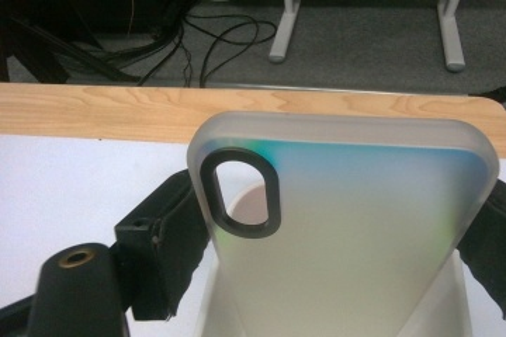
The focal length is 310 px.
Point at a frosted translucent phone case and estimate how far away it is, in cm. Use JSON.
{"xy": [380, 183], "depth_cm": 6.8}
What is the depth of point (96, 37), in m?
1.346
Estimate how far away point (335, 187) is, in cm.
6.9
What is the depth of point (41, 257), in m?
0.229
